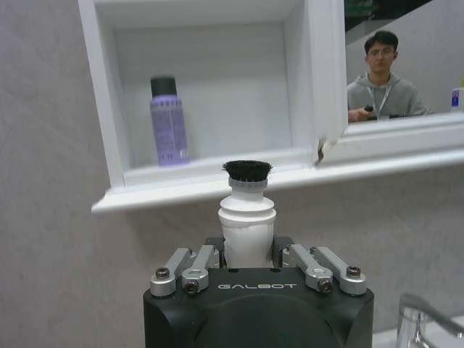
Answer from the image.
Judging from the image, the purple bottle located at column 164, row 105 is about 118 millimeters long.
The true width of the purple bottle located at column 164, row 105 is 42 millimeters.
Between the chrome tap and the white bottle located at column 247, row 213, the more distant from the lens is the chrome tap.
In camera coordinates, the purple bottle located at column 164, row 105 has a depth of 375 millimeters.
